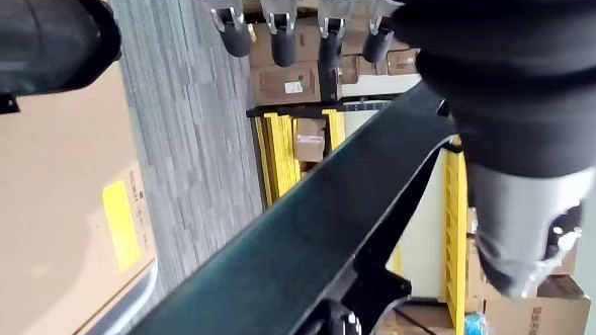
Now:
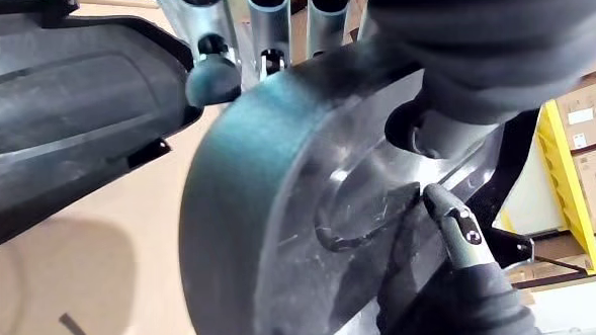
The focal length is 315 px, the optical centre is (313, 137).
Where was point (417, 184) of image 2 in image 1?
hidden
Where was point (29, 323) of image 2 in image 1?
out of view
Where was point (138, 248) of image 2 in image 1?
out of view
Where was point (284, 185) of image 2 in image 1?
moved
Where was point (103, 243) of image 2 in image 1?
out of view
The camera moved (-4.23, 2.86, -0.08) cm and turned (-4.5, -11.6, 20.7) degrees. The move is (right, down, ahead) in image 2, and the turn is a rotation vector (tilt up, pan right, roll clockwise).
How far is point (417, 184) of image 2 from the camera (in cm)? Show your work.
Same point in image 1: hidden, so can't triangulate
Estimated depth ≈ 21.1 cm
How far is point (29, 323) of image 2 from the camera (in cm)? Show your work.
Same point in image 1: out of view, so can't triangulate
Estimated depth ≈ 20.1 cm
